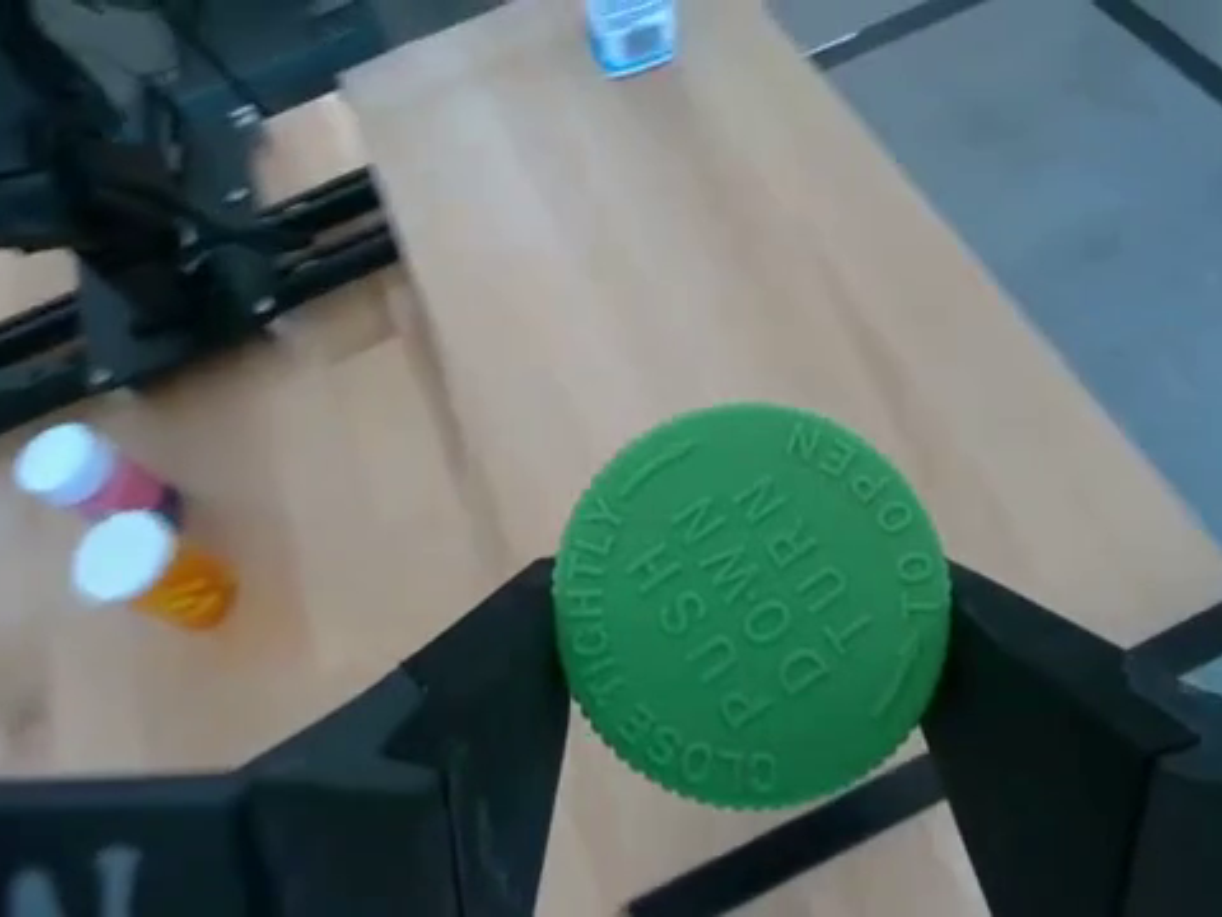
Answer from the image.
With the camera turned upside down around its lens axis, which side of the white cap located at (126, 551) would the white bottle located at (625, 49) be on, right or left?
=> left
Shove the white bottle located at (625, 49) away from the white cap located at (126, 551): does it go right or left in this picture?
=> right
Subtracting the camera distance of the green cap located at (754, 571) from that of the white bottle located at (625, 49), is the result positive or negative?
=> positive
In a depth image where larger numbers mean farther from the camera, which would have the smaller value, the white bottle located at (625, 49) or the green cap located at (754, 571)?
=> the green cap
